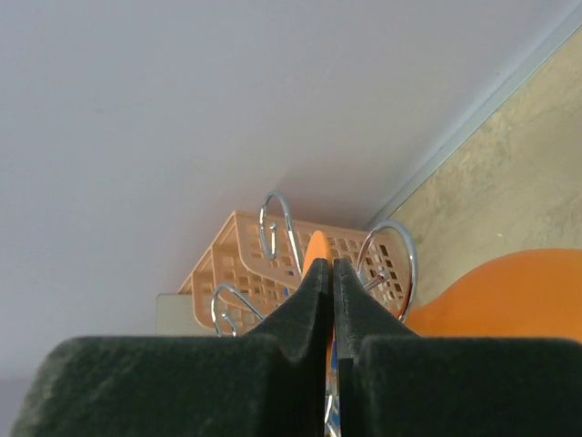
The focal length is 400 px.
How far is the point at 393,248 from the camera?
619 millimetres

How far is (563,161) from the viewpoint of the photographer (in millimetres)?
418

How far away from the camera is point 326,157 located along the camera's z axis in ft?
1.764

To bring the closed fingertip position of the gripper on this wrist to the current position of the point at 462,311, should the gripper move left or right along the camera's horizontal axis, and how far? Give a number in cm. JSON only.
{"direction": "right", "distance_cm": 6.0}

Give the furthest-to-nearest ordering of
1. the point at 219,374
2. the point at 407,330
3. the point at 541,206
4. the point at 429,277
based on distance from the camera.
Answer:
the point at 429,277
the point at 541,206
the point at 407,330
the point at 219,374

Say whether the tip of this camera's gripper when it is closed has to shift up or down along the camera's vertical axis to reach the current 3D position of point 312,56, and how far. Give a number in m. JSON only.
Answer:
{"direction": "up", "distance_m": 0.185}

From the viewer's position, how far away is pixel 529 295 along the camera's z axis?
16.0 centimetres

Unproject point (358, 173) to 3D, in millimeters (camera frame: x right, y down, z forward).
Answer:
(102, -67, 581)

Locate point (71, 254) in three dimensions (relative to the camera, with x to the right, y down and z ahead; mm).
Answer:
(-298, 50, 574)

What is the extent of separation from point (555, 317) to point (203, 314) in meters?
0.494

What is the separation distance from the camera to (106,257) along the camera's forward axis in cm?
59.6

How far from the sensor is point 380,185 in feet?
2.028

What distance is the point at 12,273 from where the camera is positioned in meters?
0.582

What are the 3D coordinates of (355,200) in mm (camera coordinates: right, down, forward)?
(105, -28, 631)

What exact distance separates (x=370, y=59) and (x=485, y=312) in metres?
0.344

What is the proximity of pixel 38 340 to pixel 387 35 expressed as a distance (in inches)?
30.18

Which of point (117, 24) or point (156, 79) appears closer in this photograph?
point (117, 24)

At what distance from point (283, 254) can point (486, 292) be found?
0.350 metres

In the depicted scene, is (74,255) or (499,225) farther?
(74,255)

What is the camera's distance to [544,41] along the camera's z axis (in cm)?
45.9

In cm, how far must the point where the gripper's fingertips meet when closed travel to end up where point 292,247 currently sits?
36.4

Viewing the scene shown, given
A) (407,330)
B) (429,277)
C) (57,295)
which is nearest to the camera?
(407,330)

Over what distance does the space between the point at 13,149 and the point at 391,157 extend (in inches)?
17.72

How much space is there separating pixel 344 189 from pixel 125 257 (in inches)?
13.34

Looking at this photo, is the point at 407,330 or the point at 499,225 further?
the point at 499,225

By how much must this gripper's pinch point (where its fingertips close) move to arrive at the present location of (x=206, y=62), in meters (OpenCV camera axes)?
(-0.095, -0.168, 0.244)

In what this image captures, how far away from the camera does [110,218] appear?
0.534m
